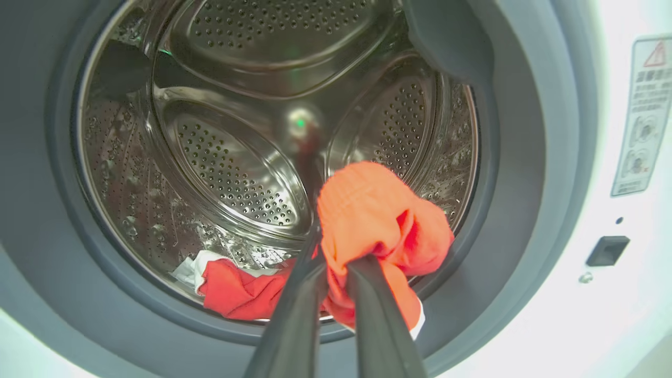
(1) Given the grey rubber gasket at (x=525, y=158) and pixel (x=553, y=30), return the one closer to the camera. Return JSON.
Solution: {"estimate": "pixel (x=553, y=30)"}
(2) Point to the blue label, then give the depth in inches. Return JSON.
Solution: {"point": null, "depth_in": null}
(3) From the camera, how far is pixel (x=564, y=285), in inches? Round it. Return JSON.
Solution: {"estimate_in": 6}
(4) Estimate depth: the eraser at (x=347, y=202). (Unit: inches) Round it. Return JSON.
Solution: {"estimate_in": null}
